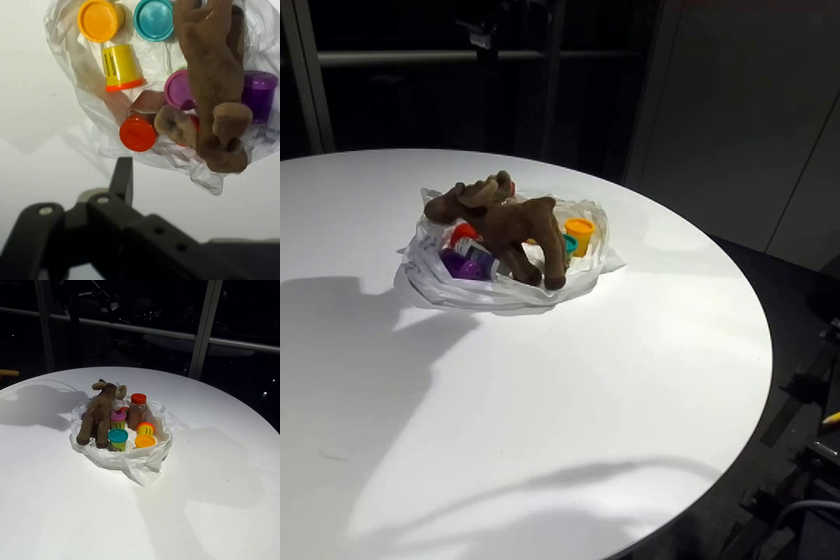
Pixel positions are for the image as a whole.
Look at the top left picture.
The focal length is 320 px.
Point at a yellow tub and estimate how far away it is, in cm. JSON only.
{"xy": [121, 66], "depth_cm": 41.4}
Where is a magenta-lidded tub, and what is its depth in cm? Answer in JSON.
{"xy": [178, 89], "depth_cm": 39.8}
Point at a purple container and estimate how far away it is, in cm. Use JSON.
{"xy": [259, 96], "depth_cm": 39.6}
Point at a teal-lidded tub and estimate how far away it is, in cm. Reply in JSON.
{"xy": [153, 18], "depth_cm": 37.3}
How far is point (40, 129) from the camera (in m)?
0.531
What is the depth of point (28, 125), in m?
0.534
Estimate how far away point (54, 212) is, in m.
0.106
